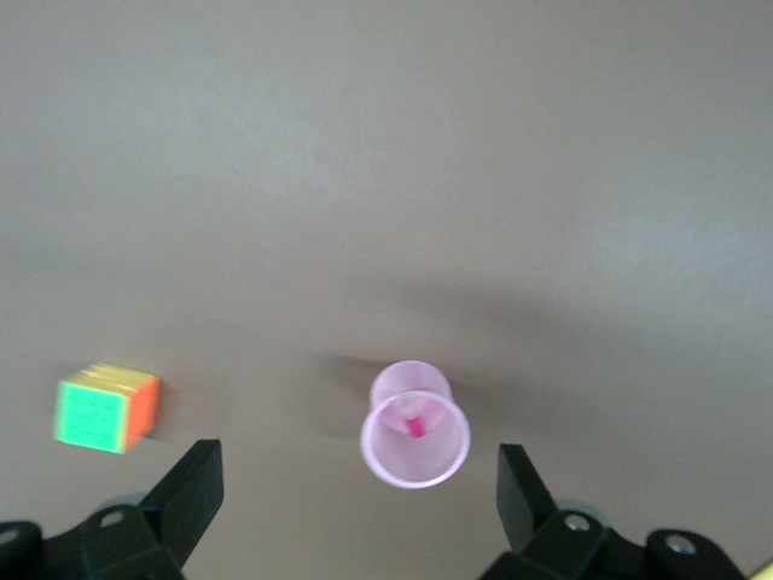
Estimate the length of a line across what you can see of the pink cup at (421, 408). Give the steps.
Physical size ≈ 11.7 cm
Edge pixels: (405, 487), (431, 366)
Apparent size = sqrt((431 - 405)^2 + (487 - 366)^2) = 124 px
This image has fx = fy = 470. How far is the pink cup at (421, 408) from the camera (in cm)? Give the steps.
Distance = focal length * physical size / apparent size = 470 * 11.7 / 124 = 44.3 cm
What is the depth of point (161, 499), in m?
0.116
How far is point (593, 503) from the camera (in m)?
0.512
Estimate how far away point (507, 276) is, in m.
0.475
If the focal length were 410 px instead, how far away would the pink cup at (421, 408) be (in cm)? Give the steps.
Distance = focal length * physical size / apparent size = 410 * 11.7 / 124 = 38.7 cm
